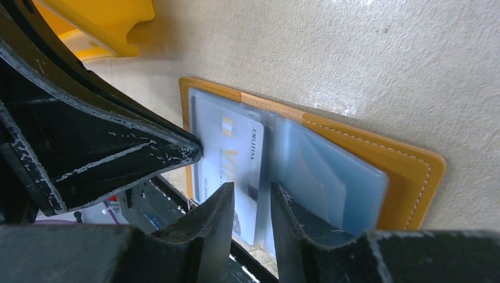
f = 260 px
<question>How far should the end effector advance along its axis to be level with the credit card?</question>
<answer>0.026 m.</answer>
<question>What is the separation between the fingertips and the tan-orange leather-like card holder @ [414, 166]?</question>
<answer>0.083 m.</answer>
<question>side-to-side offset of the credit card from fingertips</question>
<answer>0.012 m to the left.</answer>
